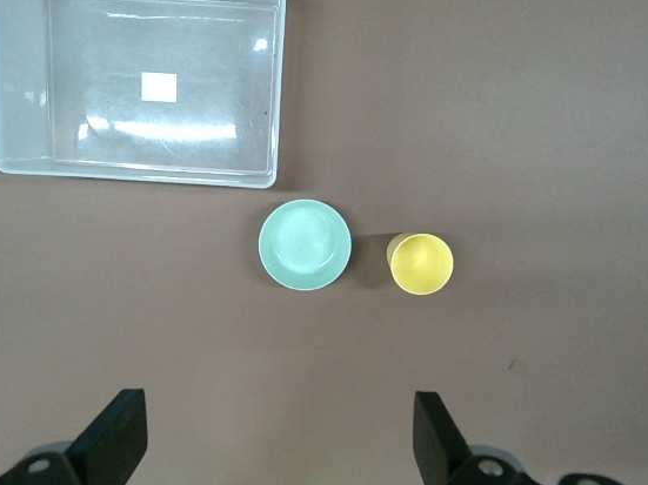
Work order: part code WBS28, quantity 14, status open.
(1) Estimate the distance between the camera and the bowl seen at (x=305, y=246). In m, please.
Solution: about 0.633 m
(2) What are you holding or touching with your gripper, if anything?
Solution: I'm not holding or touching anything.
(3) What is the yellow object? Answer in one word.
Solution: Cup
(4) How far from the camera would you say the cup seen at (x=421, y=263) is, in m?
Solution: about 0.612 m
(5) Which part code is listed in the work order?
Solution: The part code listed is WBS28.
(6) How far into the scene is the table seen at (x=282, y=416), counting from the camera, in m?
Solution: about 0.674 m
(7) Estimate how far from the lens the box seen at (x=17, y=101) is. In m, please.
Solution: about 0.533 m
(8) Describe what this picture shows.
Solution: Seen from above, a turquoise bowl and a yellow cup sit on a plain brownish surface near a clear plastic bin, with two black gripper fingers at the bottom edge.
